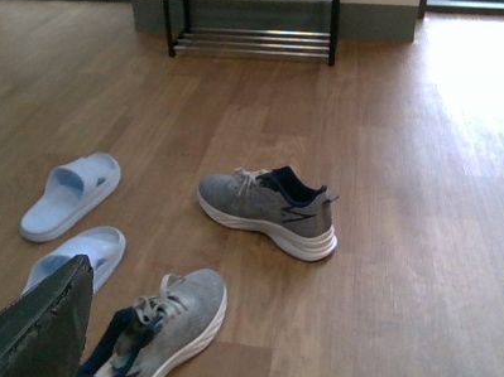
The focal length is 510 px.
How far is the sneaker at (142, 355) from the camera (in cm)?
62.2
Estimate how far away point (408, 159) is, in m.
1.07
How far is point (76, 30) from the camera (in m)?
1.83
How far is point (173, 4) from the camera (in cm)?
173.7
